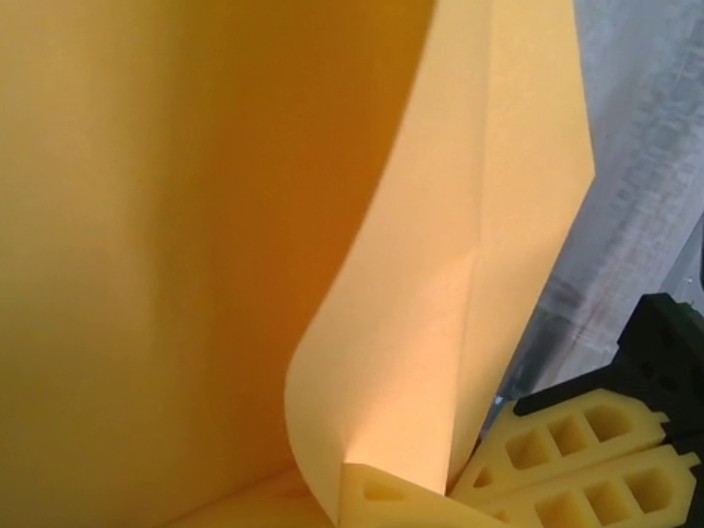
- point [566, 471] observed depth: 146 millimetres.
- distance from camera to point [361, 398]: 88 millimetres.
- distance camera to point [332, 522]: 70 millimetres.
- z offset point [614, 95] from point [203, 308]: 94 millimetres.
